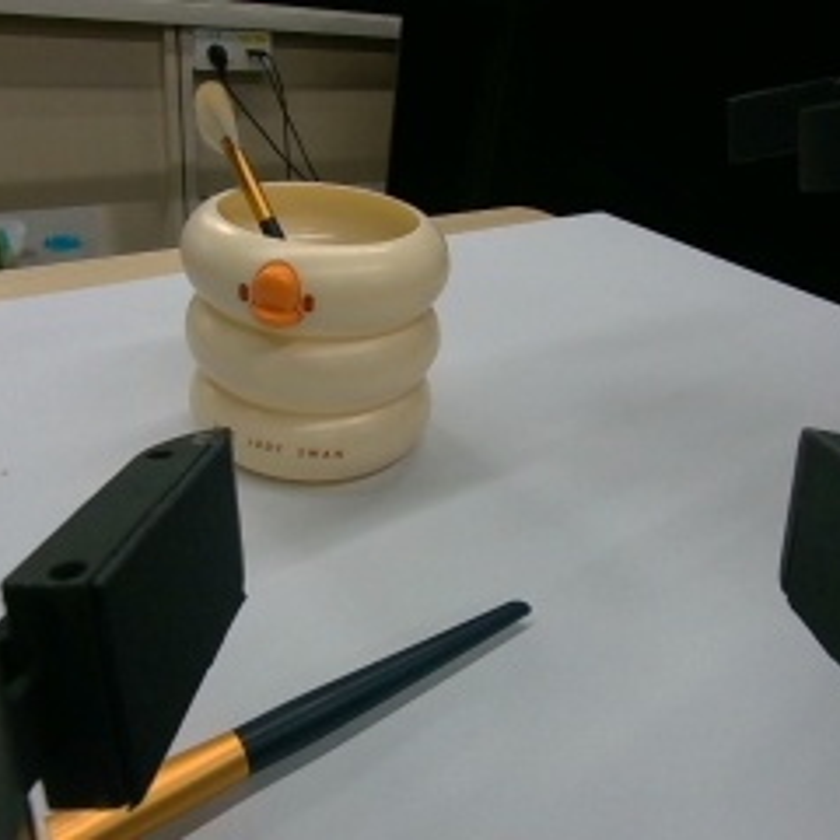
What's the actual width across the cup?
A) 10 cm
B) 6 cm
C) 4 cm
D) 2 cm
A)

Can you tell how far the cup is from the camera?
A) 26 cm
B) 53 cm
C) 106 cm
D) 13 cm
A)

